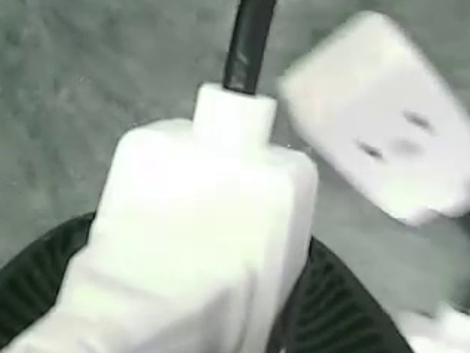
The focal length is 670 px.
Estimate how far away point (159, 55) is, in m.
0.181
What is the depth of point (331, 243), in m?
0.206
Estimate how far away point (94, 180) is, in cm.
19.6
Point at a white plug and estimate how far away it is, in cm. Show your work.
Position in the image: (368, 101)
Opposite edges: (341, 173), (444, 82)
Size in the image = sqrt((444 - 341)**2 + (173 - 82)**2) = 137 px
Physical size ~ 3.2 cm
Distance from the camera = focal length * physical size / size in the image = 670 * 3.2 / 137 = 15.6 cm
